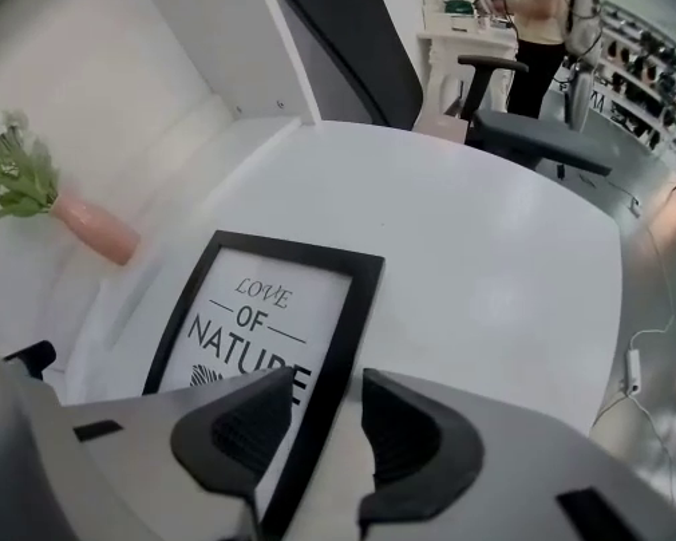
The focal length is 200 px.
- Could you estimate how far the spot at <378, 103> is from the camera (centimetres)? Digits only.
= 33.6
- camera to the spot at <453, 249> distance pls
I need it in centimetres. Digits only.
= 12.3
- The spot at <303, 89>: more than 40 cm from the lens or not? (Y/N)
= N
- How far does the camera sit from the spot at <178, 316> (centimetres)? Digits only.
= 13.8
